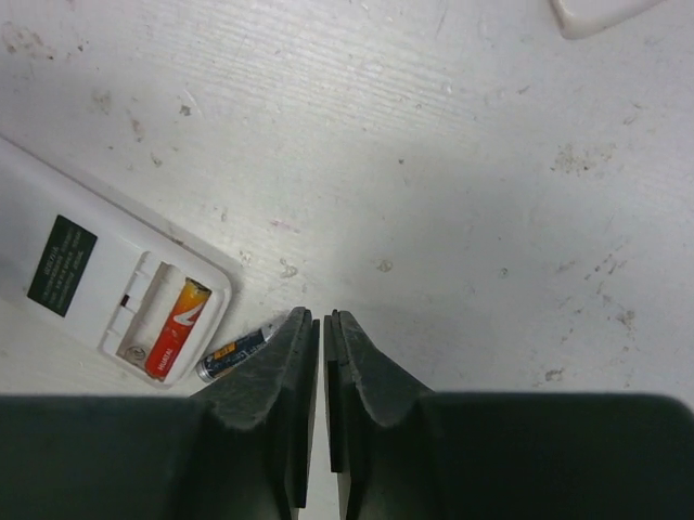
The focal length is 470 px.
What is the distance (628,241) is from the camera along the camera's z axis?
0.560 feet

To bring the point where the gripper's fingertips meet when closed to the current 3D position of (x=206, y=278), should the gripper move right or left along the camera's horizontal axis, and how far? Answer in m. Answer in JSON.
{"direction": "left", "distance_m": 0.044}

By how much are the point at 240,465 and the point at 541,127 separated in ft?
0.51

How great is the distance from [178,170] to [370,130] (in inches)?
2.92

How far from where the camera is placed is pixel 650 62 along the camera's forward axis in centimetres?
15.7

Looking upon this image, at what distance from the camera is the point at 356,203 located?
17.5 cm

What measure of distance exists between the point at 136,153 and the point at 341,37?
3.46 inches

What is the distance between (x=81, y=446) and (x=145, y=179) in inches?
6.53

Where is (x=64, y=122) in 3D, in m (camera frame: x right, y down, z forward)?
(-0.109, -0.053, 0.176)

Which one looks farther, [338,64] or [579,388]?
[579,388]

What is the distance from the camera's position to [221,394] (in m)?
0.08

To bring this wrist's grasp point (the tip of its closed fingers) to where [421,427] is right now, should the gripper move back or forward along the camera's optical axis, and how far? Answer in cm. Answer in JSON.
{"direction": "back", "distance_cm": 11.1}

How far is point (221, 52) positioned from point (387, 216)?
0.275 ft

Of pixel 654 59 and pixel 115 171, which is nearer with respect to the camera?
pixel 654 59

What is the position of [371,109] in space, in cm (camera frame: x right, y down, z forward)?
(0.9, -5.3, 16.7)

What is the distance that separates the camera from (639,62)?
15.7 centimetres

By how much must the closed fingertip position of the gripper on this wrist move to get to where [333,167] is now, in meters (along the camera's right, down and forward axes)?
(0.004, -0.052, 0.024)

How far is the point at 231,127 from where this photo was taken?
17.2cm

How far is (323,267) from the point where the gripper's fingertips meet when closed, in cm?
3.6

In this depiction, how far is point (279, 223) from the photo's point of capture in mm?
179

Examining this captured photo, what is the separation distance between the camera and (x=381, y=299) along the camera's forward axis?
7.20 inches

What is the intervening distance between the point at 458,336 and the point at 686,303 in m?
0.08

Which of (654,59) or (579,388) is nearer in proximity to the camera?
(654,59)

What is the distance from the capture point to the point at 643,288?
0.17m

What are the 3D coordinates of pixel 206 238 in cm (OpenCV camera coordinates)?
(-5.5, -0.8, 18.3)
